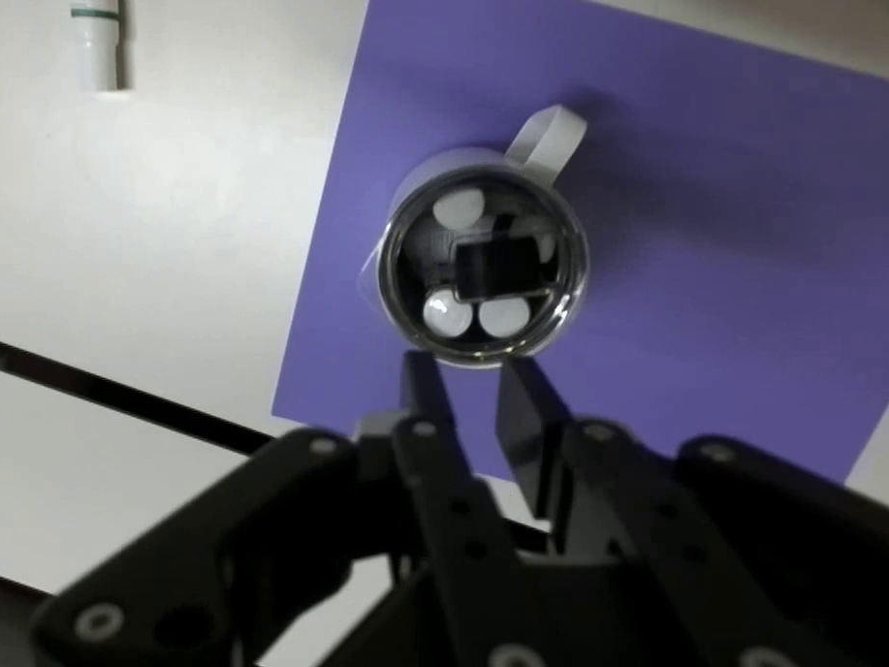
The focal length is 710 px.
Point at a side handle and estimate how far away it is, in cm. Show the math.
Location: (548, 142)
Edges: (529, 168), (568, 109)
Size in the image = √((568 − 529)² + (168 − 109)²) = 71 px
Physical size ≈ 2.8 cm
Distance from the camera = focal length × physical size / size in the image = 710 × 2.8 / 71 = 28.0 cm
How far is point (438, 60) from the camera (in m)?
0.354
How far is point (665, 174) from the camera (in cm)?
35.9
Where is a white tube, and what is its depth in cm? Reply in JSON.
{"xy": [99, 51], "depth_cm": 35.7}
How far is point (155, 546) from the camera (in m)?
0.095
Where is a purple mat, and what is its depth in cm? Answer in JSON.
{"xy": [746, 278], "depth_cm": 37.3}
